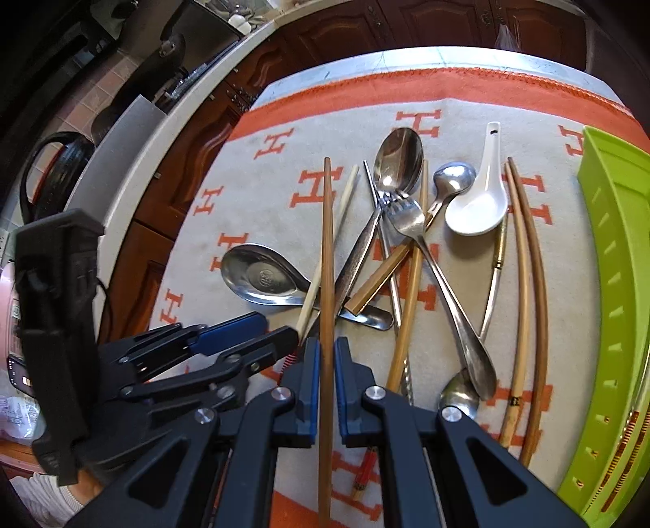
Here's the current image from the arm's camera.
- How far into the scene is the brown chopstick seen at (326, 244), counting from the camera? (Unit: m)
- Around 0.150 m.
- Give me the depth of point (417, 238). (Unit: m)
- Around 0.145 m.
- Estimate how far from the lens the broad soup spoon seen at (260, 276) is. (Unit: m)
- Around 0.177 m.
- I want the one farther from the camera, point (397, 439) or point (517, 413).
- Point (517, 413).
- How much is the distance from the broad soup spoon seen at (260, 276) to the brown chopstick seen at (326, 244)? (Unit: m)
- Around 0.059 m.
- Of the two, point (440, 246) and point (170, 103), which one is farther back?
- Point (170, 103).
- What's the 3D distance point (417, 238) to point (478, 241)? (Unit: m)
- Around 0.043 m.
